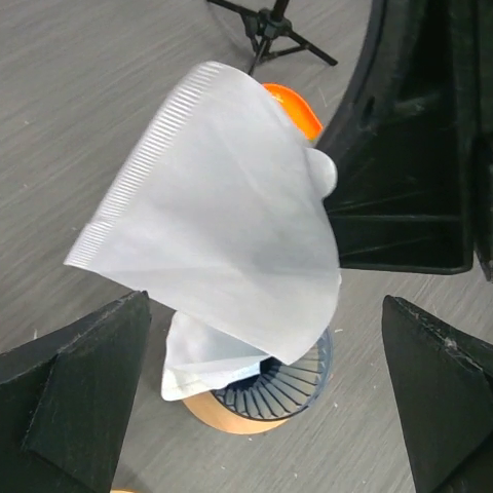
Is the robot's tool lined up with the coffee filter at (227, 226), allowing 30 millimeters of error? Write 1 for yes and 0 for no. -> 1
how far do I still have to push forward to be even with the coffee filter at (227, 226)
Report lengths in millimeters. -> Roughly 26 millimeters.
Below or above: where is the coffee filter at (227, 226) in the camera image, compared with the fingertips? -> Above.
